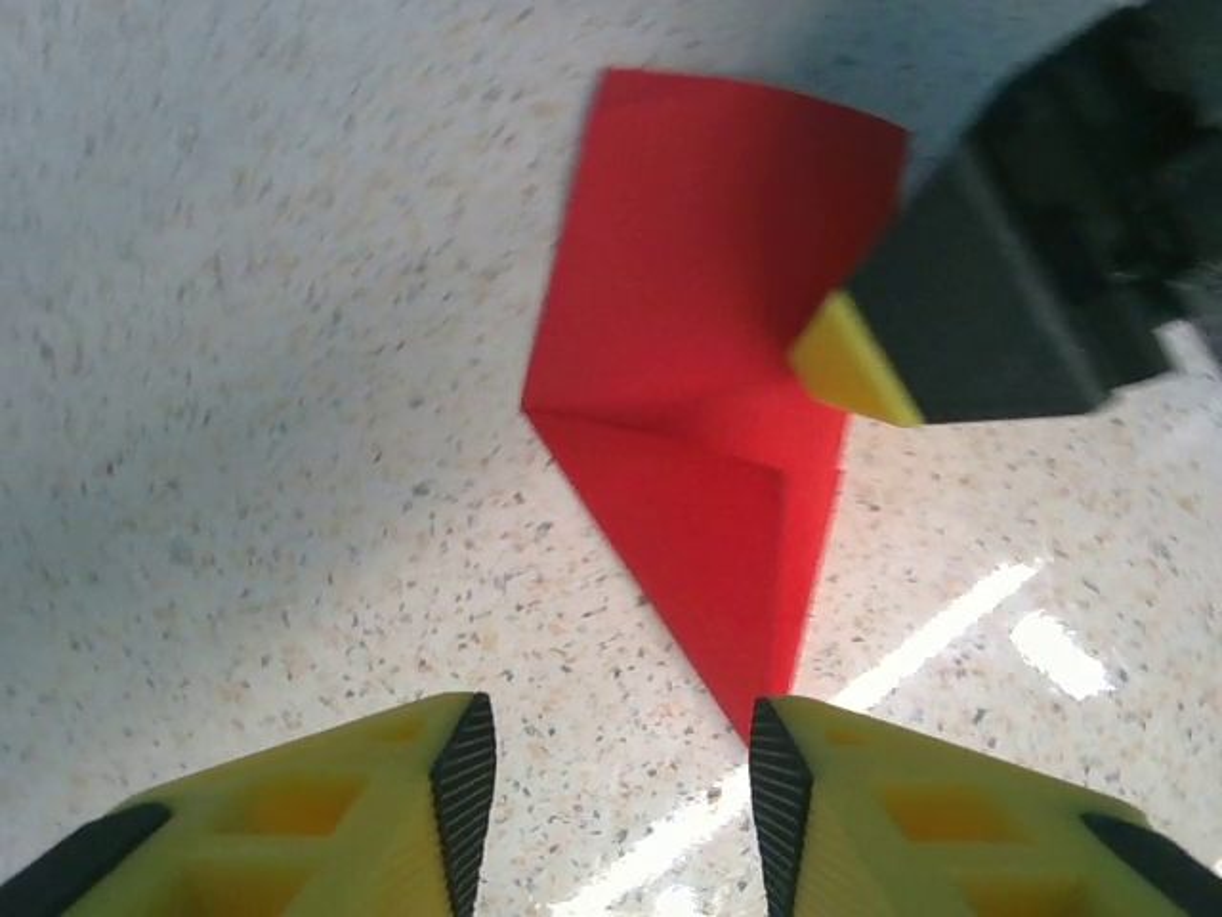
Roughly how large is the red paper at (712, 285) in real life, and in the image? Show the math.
Physical size ~ 16.2 cm
Edge pixels: (648, 597), (754, 86)
Size in pixels = sqrt((754 - 648)**2 + (597 - 86)**2) = 522 px
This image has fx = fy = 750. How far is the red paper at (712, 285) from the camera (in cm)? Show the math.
Depth = focal length * physical size / size in pixels = 750 * 16.2 / 522 = 23.3 cm
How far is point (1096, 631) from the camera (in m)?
0.232
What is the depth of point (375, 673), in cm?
22.0
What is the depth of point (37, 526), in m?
0.217
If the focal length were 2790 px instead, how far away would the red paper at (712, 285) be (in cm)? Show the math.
Depth = focal length * physical size / size in pixels = 2790 * 16.2 / 522 = 86.6 cm
